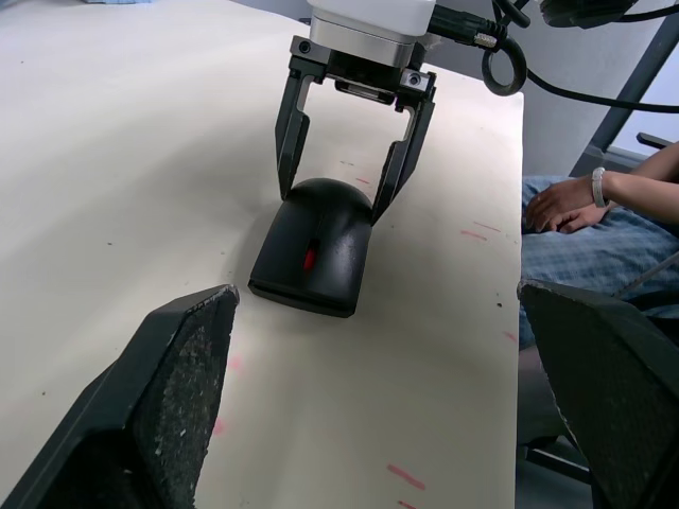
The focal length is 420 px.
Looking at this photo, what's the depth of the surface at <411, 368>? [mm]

The camera is 204 mm from the surface at <411, 368>.

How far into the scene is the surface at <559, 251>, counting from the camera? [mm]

Looks like 856 mm.

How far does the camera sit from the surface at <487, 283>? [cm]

About 27.1 cm.

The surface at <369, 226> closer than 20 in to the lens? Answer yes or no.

Yes.

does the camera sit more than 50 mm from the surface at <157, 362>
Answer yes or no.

Yes.

